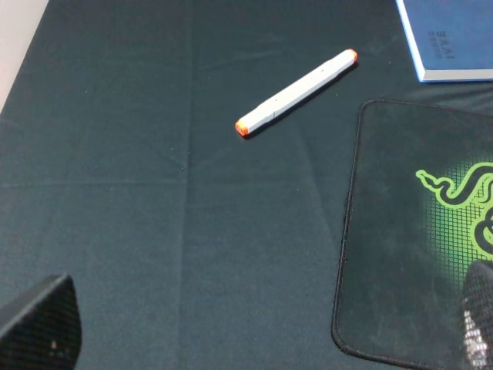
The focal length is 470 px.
- So how far away from us is the pen in this picture, in cm? Roughly is fine. Return JSON.
- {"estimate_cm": 45}
- Quick check: width of the pen, in cm? Roughly is fine. Return JSON.
- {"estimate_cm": 2}
